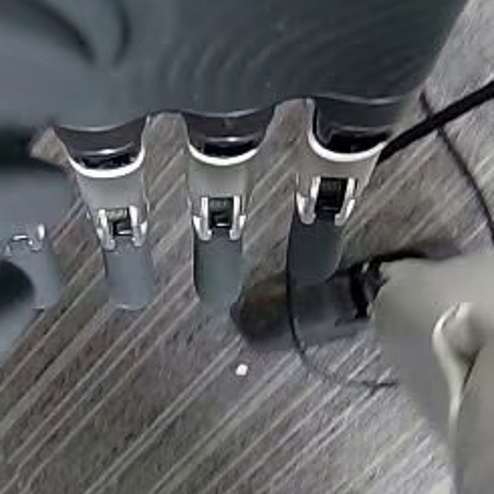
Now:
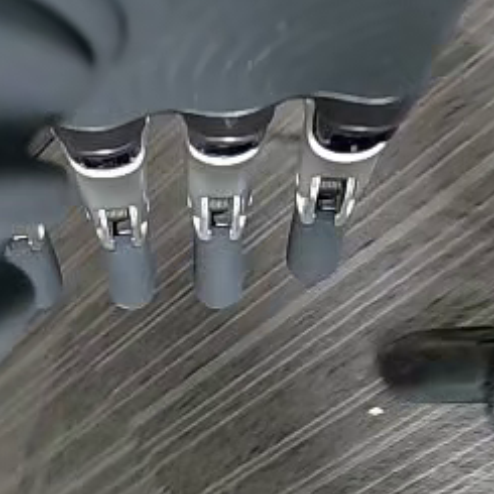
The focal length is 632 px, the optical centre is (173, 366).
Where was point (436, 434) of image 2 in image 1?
[303, 381]
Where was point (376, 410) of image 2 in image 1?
[241, 369]
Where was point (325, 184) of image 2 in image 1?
on the gripper
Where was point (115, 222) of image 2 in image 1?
on the gripper
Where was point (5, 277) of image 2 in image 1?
on the gripper
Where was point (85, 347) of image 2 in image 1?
out of view
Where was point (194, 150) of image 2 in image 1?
on the gripper
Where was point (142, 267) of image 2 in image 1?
on the gripper
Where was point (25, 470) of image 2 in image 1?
out of view
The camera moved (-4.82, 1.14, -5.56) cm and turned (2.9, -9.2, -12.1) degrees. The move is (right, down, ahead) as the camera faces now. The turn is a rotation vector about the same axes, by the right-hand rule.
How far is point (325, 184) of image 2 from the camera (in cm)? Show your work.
Same point in image 1: it moves with the camera, so can't triangulate
Depth by eye ≈ 17.0 cm
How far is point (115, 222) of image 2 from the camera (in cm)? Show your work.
Same point in image 1: it moves with the camera, so can't triangulate
Depth by eye ≈ 16.8 cm
